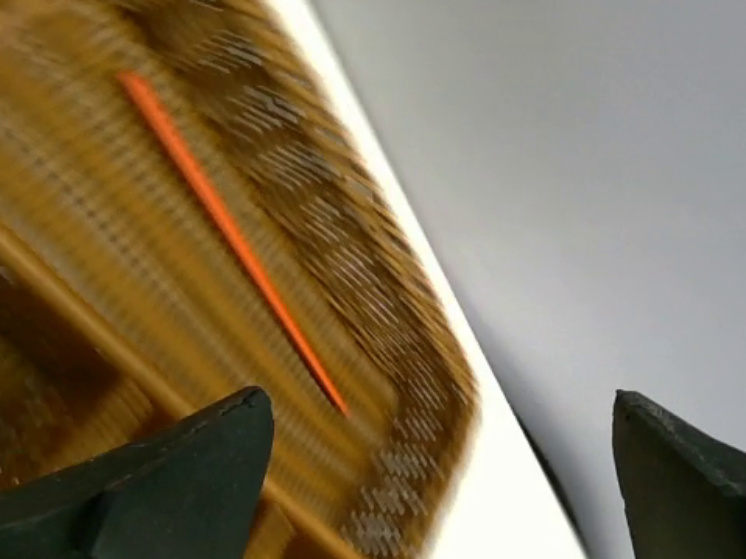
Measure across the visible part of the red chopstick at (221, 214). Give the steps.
Real size ≈ 19.2 cm
Edges: (128, 72), (347, 405)
Size in pixels = √((347 - 128)² + (405 - 72)²) = 399 px
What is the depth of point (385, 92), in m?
0.36
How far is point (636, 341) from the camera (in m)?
0.44
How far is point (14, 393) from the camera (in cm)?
20.6
